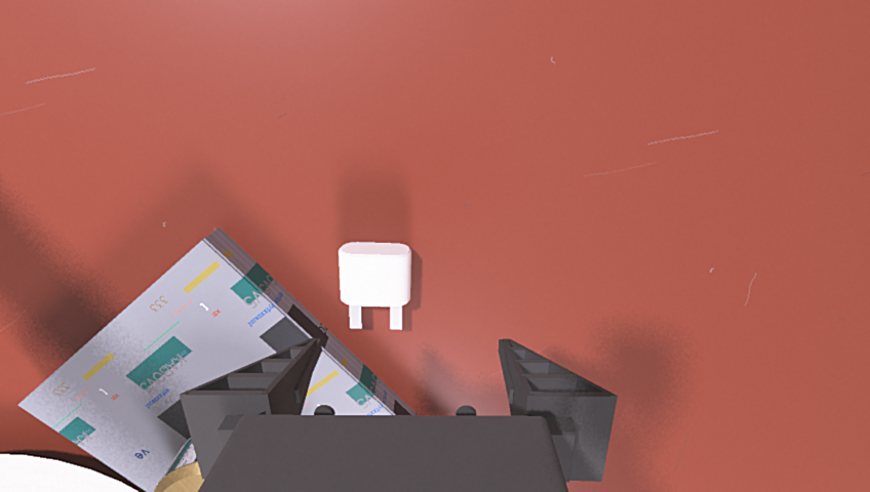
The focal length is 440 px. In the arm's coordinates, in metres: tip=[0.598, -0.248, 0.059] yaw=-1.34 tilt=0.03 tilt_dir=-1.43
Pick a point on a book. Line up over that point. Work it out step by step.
Book: pixel (189, 350)
Where the gripper would land: (416, 250)
Gap right in the image ≈ -0.124 m
Gap up in the image ≈ -0.050 m
Image right, in the arm's axes = (cos(yaw), sin(yaw)) = (cos(-1.34), sin(-1.34)) = (0.229, -0.973)
Image up, in the arm's axes = (-sin(yaw), cos(yaw)) = (0.973, 0.229)
Move = gap right × image right + gap up × image up = -0.124 × (0.229, -0.973) + (-0.050) × (0.973, 0.229) = (-0.077, 0.109) m
New position = tip + move = (0.598, -0.248) + (-0.077, 0.109) = (0.521, -0.139) m
Distance to move = √((-0.077)² + 0.109²) = 0.133 m
Lined up already (within 0.02 m)? 0.133 ≥ 0.02, so no
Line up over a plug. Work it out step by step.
Plug: pixel (374, 279)
Where the gripper would land: (416, 250)
Gap right in the image ≈ -0.020 m
Gap up in the image ≈ -0.008 m
Image right, in the arm's axes = (cos(yaw), sin(yaw)) = (cos(-1.34), sin(-1.34)) = (0.229, -0.973)
Image up, in the arm's axes = (-sin(yaw), cos(yaw)) = (0.973, 0.229)
Move = gap right × image right + gap up × image up = -0.020 × (0.229, -0.973) + (-0.008) × (0.973, 0.229) = (-0.012, 0.018) m
New position = tip + move = (0.598, -0.248) + (-0.012, 0.018) = (0.586, -0.230) m
Distance to move = √((-0.012)² + 0.018²) = 0.022 m
Lined up already (within 0.02 m)? 0.022 ≥ 0.02, so no
